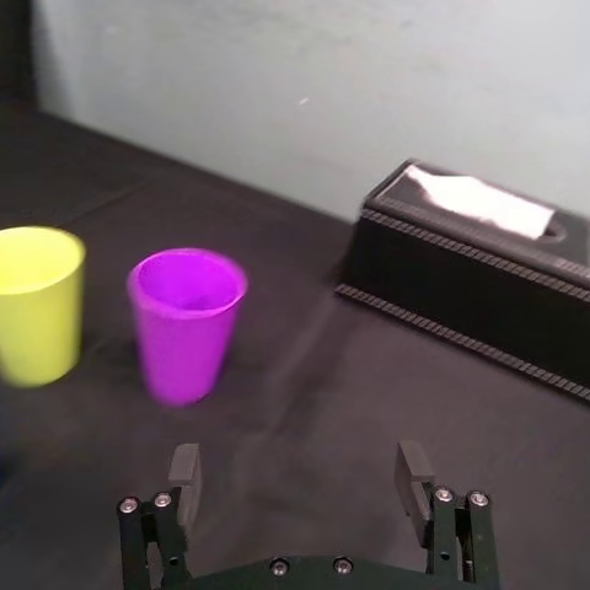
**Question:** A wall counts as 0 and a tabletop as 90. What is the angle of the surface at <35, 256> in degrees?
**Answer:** 12°

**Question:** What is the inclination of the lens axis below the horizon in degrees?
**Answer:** 35°

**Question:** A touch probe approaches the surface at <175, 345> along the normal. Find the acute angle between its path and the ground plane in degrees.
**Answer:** 7°

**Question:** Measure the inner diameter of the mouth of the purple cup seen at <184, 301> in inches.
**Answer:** 2.3 inches

